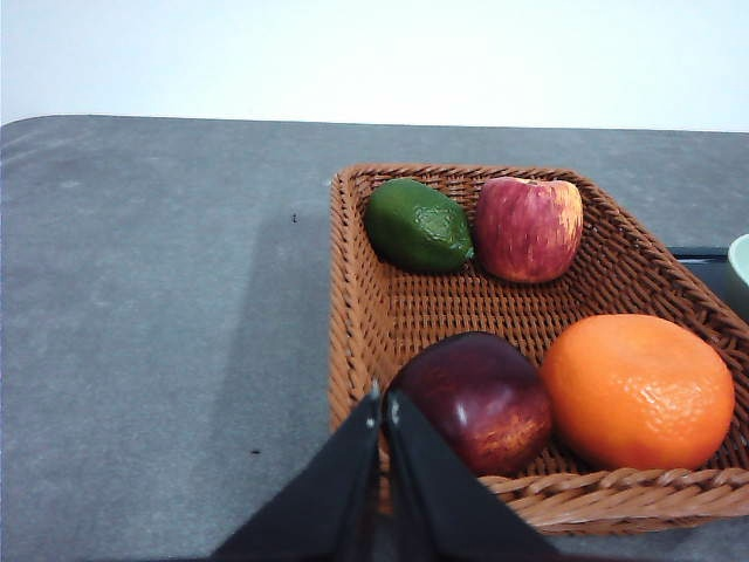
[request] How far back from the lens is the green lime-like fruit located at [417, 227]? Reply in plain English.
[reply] 35.0 cm from the camera.
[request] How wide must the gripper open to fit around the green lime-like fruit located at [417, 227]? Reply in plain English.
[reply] Around 8.2 cm across.
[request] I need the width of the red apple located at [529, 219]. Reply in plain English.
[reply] It measures about 6.8 cm.
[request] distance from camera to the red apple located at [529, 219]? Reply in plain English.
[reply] About 33.1 cm.
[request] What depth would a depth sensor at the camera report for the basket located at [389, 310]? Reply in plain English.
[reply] Looks like 33.7 cm.
